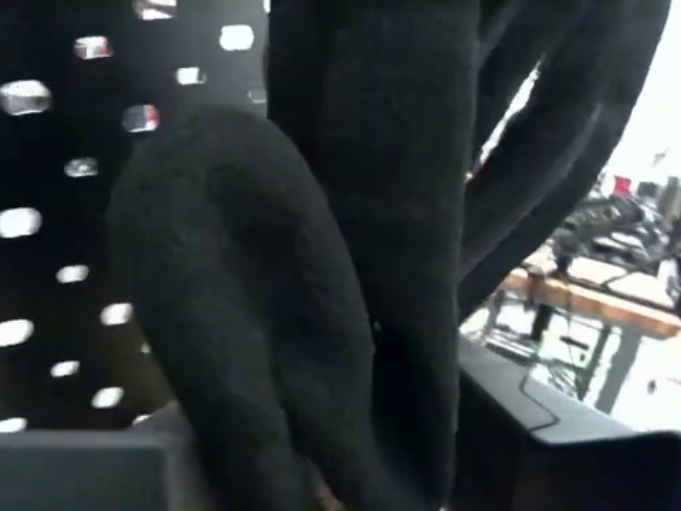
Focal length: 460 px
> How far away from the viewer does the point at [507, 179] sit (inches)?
4 inches, roughly.
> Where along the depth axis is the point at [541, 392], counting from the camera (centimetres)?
That's 7 centimetres.
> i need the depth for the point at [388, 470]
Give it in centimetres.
Maybe 7 centimetres.
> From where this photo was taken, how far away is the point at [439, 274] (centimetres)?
The point at [439, 274] sits about 7 centimetres away.
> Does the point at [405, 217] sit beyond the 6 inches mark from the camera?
No
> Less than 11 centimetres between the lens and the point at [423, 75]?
Yes
